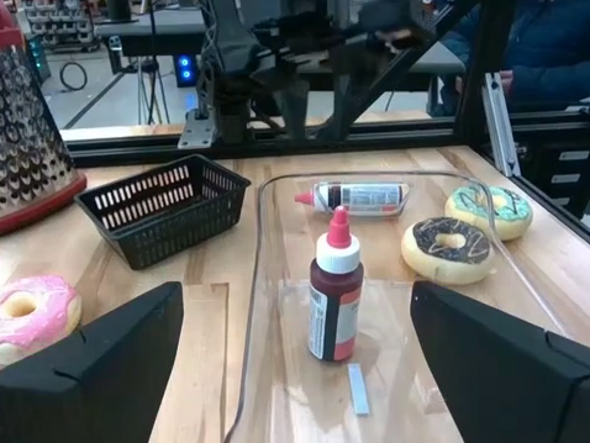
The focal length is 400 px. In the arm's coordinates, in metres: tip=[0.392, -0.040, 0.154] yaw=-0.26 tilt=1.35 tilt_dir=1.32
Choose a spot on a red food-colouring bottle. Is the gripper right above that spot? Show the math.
Red food-colouring bottle: pixel (336, 267)
Where the gripper would land: below the image
Error right in the image: about 0.030 m
Error up in the image: about 0.112 m
Image right, in the arm's axes = (cos(yaw), sin(yaw)) = (cos(-0.26), sin(-0.26)) = (0.966, -0.257)
Image up, in the arm's axes = (-sin(yaw), cos(yaw)) = (0.257, 0.966)
Move = error right * image right + error up * image up = 0.030 * (0.966, -0.257) + 0.112 * (0.257, 0.966) = (0.058, 0.100) m
New position = tip + move = (0.392, -0.040) + (0.058, 0.100) = (0.450, 0.060) m
Distance to move = sqrt(0.058^2 + 0.100^2) = 0.116 m
Lined up (within 0.02 m)? 0.116 >= 0.02, so no
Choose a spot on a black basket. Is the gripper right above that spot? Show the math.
Black basket: pixel (130, 209)
Where the gripper would land: below the image
Error right in the image: about -0.171 m
Error up in the image: about 0.312 m
Image right, in the arm's axes = (cos(yaw), sin(yaw)) = (cos(-0.26), sin(-0.26)) = (0.966, -0.257)
Image up, in the arm's axes = (-sin(yaw), cos(yaw)) = (0.257, 0.966)
Move = error right * image right + error up * image up = -0.171 * (0.966, -0.257) + 0.312 * (0.257, 0.966) = (-0.085, 0.345) m
New position = tip + move = (0.392, -0.040) + (-0.085, 0.345) = (0.307, 0.305) m
Distance to move = sqrt((-0.085)^2 + 0.345^2) = 0.355 m
Lined up (within 0.02 m)? 0.355 >= 0.02, so no
